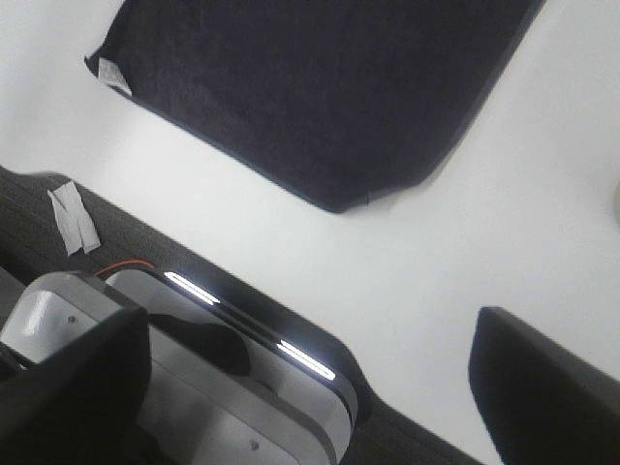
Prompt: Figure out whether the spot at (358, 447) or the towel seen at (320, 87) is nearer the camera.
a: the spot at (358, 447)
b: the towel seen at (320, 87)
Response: b

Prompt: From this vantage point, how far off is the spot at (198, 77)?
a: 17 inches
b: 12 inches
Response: a

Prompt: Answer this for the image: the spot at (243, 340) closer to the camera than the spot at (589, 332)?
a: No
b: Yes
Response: a

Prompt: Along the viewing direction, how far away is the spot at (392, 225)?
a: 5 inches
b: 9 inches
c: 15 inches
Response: c

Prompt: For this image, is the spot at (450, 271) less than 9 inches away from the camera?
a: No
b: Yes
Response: a

